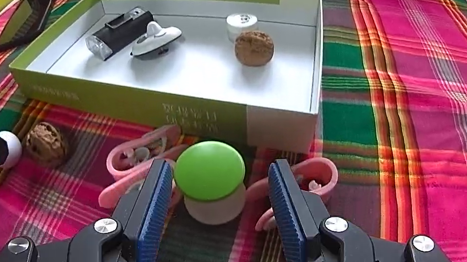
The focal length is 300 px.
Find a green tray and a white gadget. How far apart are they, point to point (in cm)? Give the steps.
Green tray: at (142, 102), depth ~ 17.8 cm
White gadget: at (155, 40), depth ~ 23.4 cm
Difference in the image plane ~ 4.8 cm
Depth difference = 23.4 - 17.8 = 5.6 cm
Distance = sqrt(difference in the image plane**2 + depth difference**2) = sqrt(4.8**2 + 5.6**2) = 7.4 cm
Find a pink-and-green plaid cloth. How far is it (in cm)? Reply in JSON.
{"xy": [438, 107], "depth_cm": 18.0}
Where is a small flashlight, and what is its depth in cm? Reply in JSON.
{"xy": [117, 37], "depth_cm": 25.9}
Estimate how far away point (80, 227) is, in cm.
14.7
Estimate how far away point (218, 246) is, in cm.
13.6
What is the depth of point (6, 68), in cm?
28.0
